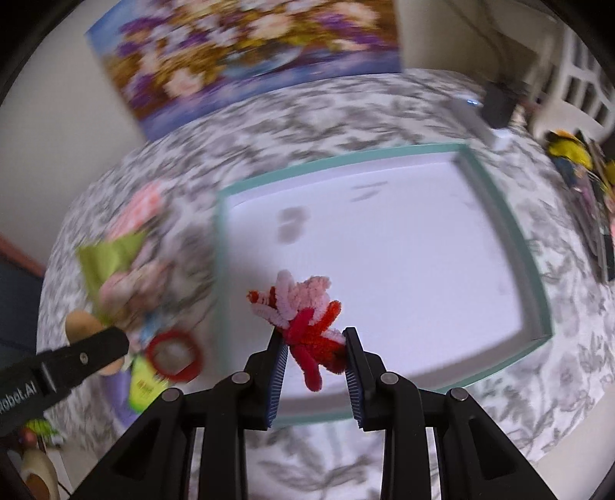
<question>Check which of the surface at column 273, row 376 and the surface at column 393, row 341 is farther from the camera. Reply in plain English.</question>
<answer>I think the surface at column 393, row 341.</answer>
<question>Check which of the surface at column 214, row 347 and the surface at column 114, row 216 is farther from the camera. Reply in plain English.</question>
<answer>I think the surface at column 114, row 216.</answer>
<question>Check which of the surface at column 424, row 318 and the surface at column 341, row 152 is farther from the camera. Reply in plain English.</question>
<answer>I think the surface at column 341, row 152.</answer>
